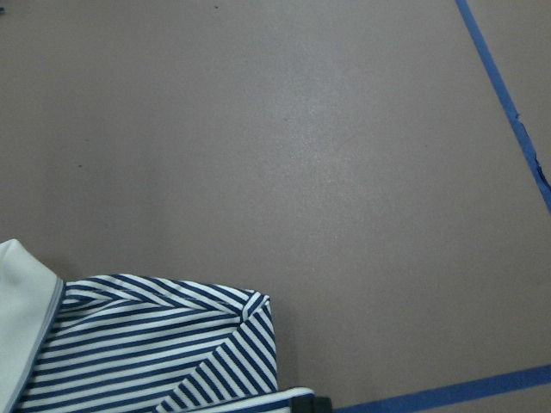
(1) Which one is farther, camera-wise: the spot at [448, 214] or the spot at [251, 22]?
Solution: the spot at [251, 22]
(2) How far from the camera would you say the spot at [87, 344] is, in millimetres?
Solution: 234 millimetres
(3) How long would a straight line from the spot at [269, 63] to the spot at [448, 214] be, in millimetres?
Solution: 181 millimetres
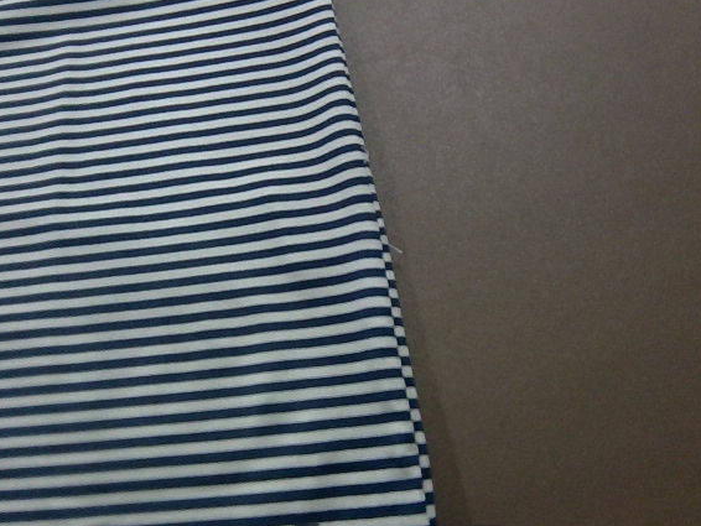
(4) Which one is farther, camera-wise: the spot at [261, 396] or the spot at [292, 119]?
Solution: the spot at [292, 119]
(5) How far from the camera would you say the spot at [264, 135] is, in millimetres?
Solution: 212 millimetres
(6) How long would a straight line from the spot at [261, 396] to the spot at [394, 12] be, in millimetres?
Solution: 154 millimetres
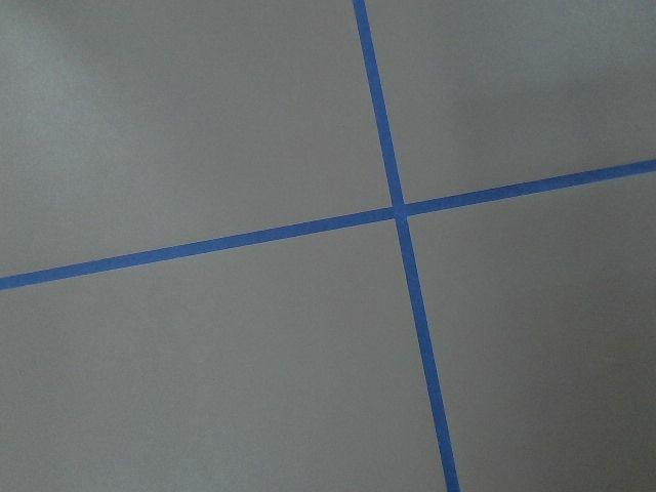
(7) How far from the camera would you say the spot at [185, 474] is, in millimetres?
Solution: 388 millimetres
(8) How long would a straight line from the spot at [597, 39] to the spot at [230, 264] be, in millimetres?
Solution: 361 millimetres
